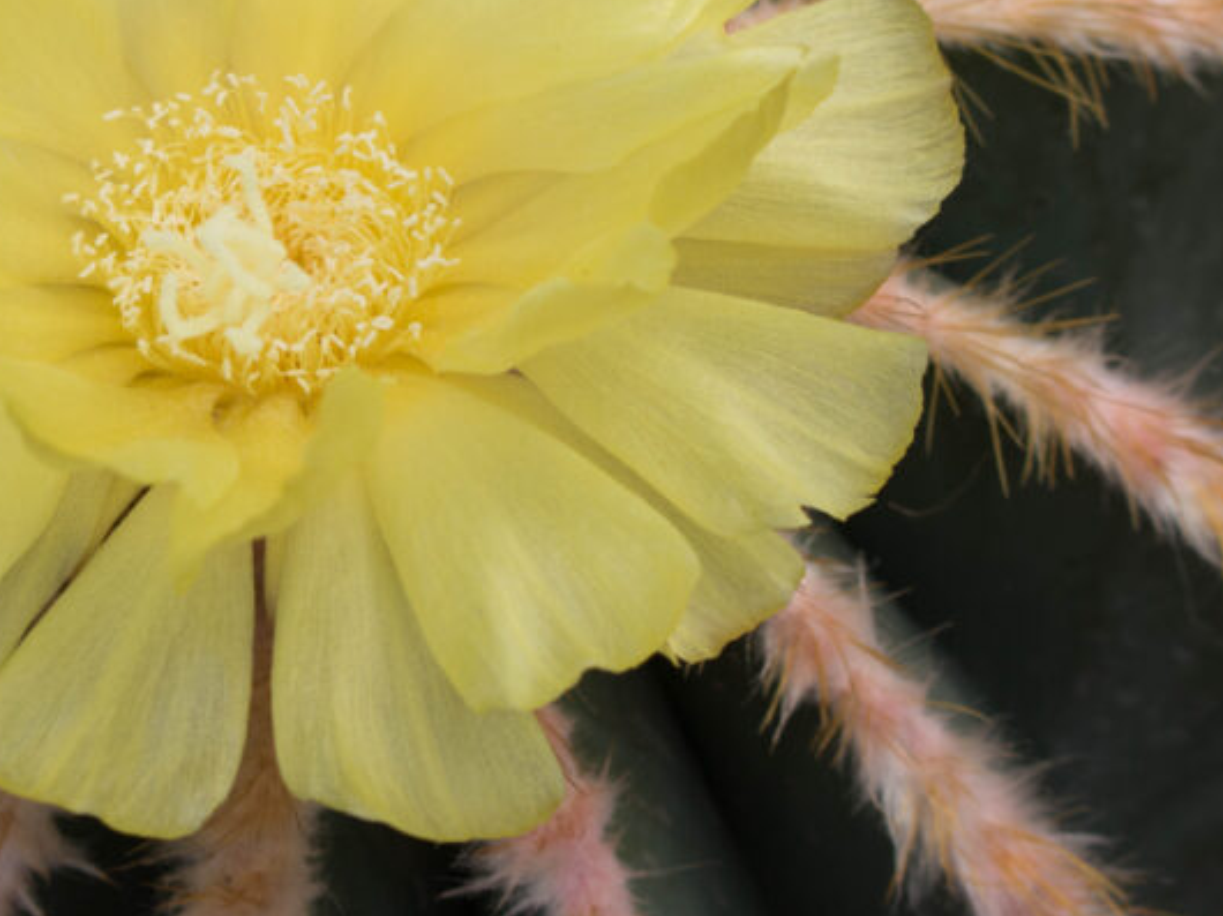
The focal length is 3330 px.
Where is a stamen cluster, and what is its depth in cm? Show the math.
Location: (266, 234)
Edge pixels: (81, 215), (448, 261)
Span in pixels = sqrt((448 - 81)**2 + (261 - 215)**2) = 370 px
Physical span ~ 1.5 cm
Depth = focal length * physical span / span in pixels = 3330 * 1.5 / 370 = 13.5 cm
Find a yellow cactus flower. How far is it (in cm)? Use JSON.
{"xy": [261, 213], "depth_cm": 13.2}
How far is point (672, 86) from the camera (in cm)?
12.8
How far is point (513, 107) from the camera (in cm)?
13.4
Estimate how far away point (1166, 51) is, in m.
0.158
